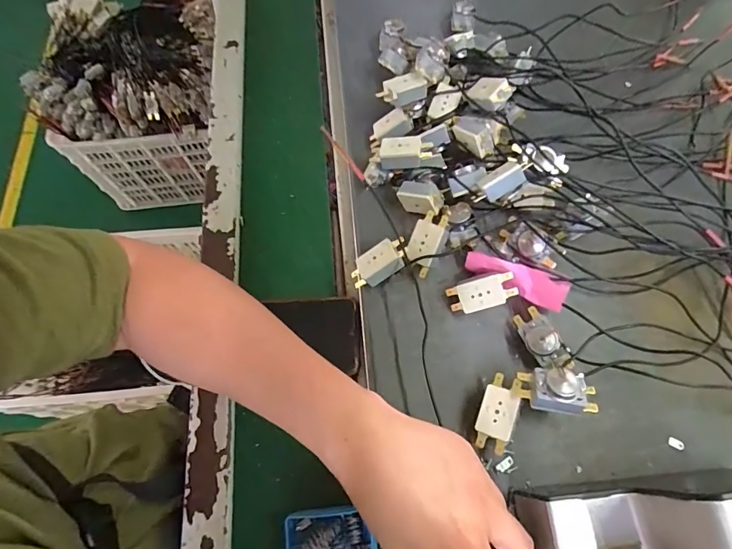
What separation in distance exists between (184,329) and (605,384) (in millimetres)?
345

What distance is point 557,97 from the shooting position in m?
0.447

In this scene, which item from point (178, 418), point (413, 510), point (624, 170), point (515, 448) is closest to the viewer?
point (413, 510)

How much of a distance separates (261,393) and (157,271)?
11.4 centimetres

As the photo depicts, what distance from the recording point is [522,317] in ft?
1.216

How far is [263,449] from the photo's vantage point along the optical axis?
0.383 meters

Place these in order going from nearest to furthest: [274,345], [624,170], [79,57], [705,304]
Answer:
1. [274,345]
2. [705,304]
3. [624,170]
4. [79,57]

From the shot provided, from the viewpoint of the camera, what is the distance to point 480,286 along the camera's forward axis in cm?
36.7

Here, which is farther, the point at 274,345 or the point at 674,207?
the point at 674,207

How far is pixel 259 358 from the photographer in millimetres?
301

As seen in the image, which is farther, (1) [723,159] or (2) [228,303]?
(1) [723,159]

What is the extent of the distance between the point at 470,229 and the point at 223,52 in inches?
16.36

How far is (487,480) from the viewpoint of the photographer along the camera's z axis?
10.74 inches

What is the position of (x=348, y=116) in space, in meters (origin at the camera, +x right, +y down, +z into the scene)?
(-0.020, -0.193, 0.520)

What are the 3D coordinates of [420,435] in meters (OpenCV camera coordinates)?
(0.035, 0.103, 0.269)

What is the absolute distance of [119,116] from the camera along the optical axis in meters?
0.980

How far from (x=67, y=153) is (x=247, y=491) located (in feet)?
3.356

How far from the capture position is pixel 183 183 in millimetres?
1195

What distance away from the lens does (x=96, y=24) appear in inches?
37.55

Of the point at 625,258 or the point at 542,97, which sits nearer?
the point at 625,258

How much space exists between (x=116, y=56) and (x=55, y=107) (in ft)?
0.585

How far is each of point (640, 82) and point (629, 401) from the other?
387 mm

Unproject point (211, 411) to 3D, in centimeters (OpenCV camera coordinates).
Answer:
(-14.0, 12.6, 39.6)
